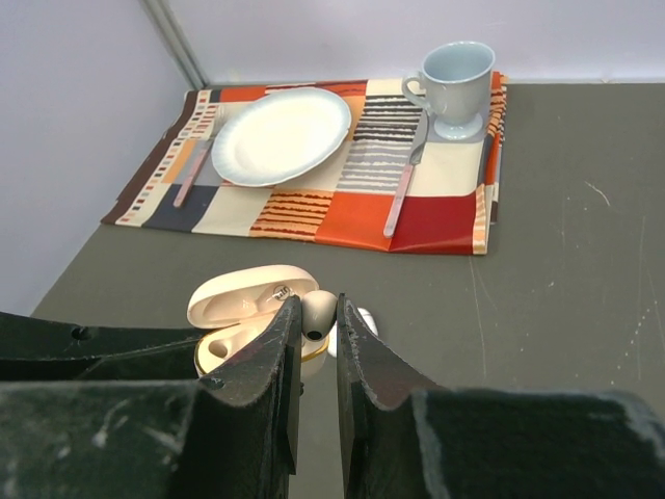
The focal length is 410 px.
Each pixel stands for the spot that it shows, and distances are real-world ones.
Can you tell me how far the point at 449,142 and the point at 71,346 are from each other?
0.499 meters

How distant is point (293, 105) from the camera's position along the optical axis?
629 mm

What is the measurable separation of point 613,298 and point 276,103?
0.516 meters

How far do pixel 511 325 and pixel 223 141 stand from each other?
0.463m

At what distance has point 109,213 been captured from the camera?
0.634 meters

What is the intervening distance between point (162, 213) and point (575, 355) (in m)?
0.549

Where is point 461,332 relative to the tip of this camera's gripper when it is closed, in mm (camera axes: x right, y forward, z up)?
(130, 246, -57)

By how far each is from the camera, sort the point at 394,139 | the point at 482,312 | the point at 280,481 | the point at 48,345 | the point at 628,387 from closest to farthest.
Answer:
the point at 280,481
the point at 48,345
the point at 628,387
the point at 482,312
the point at 394,139

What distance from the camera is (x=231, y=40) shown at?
0.736 m

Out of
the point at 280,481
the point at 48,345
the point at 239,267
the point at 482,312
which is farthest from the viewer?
the point at 239,267

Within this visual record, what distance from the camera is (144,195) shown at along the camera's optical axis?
25.20 inches

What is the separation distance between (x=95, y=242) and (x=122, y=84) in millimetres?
277

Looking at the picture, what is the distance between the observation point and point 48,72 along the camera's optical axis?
571 mm

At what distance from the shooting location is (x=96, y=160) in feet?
2.129

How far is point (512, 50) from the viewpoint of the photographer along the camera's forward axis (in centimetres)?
58.3

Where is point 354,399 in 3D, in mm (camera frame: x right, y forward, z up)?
(4, 70, -25)

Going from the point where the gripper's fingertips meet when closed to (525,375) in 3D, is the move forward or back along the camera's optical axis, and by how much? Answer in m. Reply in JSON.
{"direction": "forward", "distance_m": 0.210}

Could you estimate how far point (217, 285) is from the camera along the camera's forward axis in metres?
0.157

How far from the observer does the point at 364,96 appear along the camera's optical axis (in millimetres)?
633

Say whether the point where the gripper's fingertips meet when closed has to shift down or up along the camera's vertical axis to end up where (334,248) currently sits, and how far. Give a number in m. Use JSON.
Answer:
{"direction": "up", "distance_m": 0.025}

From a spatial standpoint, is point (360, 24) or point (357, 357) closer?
point (357, 357)

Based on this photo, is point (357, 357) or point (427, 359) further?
point (427, 359)

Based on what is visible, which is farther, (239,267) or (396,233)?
(239,267)

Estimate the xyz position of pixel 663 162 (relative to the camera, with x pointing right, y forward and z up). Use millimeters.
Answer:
(370, 450, 101)

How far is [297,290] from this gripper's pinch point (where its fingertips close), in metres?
0.025

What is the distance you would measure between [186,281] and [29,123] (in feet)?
1.048

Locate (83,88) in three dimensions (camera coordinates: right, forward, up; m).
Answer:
(-0.382, 0.619, 0.252)
